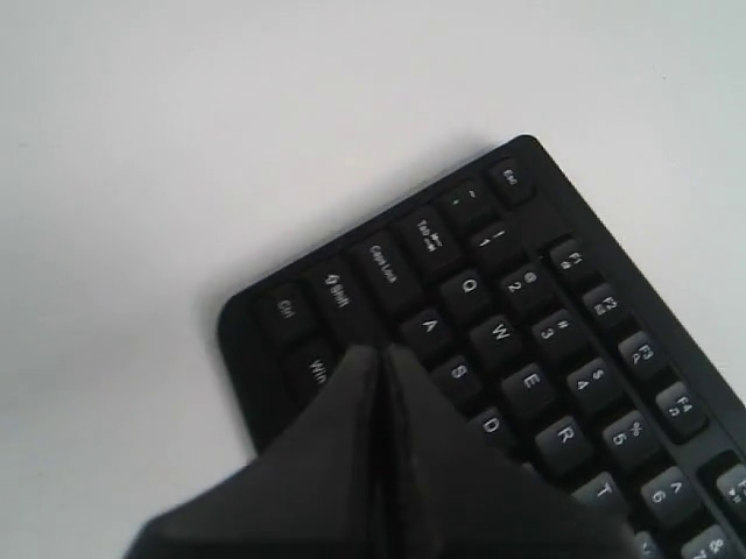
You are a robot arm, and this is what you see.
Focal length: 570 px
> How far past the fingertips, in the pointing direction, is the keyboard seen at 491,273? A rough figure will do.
9 cm.
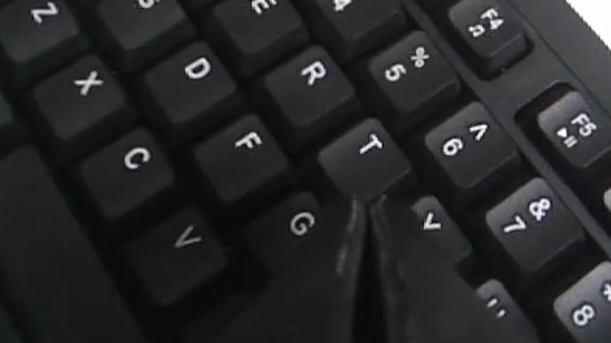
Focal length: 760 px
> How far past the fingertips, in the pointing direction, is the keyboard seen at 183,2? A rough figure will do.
6 cm.
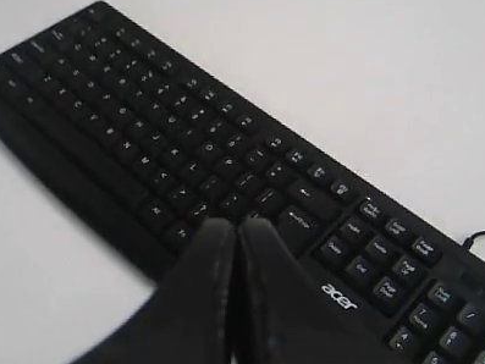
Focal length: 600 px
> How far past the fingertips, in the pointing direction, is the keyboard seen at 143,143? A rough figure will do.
28 cm.
